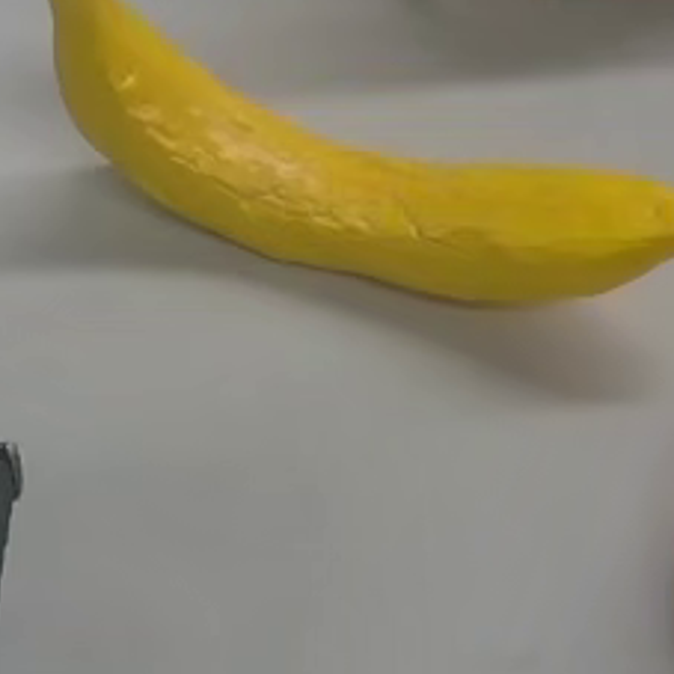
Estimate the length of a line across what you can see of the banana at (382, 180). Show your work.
Physical size ≈ 13.1 cm
Opposite edges: (54, 26), (608, 287)
Size in pixels = √((608 − 54)² + (287 − 26)²) = 612 px
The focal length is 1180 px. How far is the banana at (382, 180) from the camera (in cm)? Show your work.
Distance from the camera = focal length × physical size ÷ size in pixels = 1180 × 13.1 ÷ 612 = 25.3 cm
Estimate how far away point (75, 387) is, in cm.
24.7
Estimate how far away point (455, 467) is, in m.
0.235
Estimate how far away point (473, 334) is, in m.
0.252
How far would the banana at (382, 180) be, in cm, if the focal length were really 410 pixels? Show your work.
Distance from the camera = focal length × physical size ÷ size in pixels = 410 × 13.1 ÷ 612 = 8.8 cm
